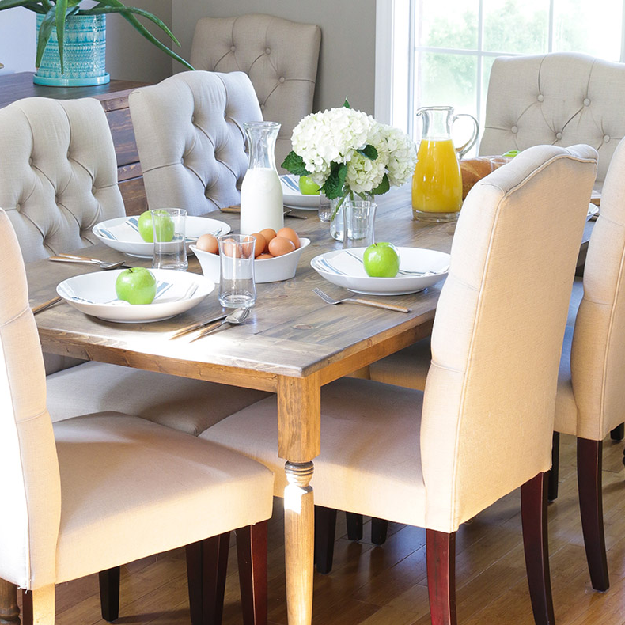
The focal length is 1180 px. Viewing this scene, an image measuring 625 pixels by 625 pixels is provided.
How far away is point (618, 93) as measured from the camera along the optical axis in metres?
3.36

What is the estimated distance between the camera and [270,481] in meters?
2.01

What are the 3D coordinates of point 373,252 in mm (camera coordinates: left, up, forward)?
(-113, 110, 2170)

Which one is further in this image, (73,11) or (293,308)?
(73,11)

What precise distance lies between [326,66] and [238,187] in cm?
111

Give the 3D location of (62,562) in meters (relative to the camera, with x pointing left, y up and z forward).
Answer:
(0.37, -0.38, 1.76)

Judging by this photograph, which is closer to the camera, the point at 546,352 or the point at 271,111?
the point at 546,352

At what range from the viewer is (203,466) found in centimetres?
196

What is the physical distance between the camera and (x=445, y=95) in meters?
4.13

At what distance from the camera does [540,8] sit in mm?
3851

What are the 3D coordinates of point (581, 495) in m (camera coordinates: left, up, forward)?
(-0.56, -0.38, 2.47)

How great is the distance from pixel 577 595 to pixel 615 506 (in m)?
0.50

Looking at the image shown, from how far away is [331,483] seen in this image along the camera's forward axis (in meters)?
2.05

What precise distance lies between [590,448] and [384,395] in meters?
0.47

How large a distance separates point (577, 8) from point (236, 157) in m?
1.32

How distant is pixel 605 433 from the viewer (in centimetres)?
243

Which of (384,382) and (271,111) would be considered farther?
(271,111)

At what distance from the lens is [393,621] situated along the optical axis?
7.75ft

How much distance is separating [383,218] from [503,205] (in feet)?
3.32

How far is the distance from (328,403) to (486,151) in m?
1.56

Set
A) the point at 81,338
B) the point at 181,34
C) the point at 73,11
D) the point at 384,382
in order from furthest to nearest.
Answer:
1. the point at 181,34
2. the point at 73,11
3. the point at 384,382
4. the point at 81,338

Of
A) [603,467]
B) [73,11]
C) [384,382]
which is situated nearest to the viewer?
[384,382]

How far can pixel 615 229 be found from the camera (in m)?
2.25
